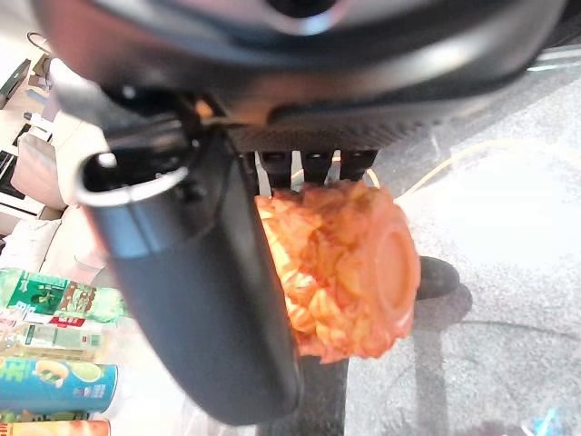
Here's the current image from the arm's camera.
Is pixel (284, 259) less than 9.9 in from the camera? Yes
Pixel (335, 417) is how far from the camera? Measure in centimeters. 19 cm
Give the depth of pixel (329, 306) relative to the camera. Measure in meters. 0.10 m
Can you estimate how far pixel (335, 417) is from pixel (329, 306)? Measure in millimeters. 140 mm
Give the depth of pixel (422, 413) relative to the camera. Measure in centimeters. 15 cm
